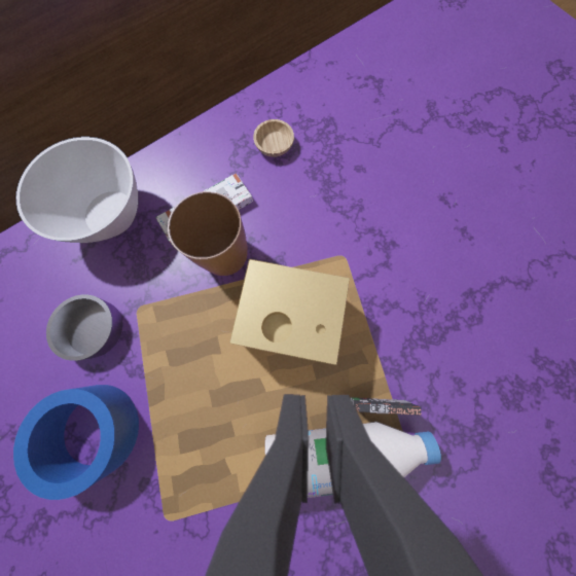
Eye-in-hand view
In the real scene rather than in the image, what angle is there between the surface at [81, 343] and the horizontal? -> 0°
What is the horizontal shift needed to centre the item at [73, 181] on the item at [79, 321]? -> 0.164 m
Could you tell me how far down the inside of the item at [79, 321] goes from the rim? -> 0.024 m
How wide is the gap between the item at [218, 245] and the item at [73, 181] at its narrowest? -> 0.070 m
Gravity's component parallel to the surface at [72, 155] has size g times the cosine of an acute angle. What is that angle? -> 20°
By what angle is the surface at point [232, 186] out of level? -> 0°
